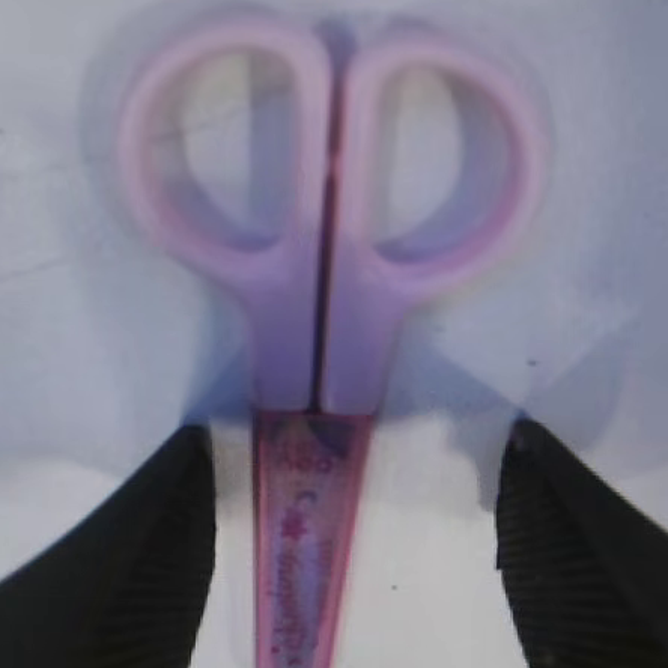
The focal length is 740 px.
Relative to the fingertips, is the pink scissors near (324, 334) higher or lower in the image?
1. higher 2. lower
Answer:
1
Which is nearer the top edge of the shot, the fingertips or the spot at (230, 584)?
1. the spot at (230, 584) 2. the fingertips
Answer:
2
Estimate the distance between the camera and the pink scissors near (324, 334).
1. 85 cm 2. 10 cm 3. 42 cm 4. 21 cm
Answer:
2
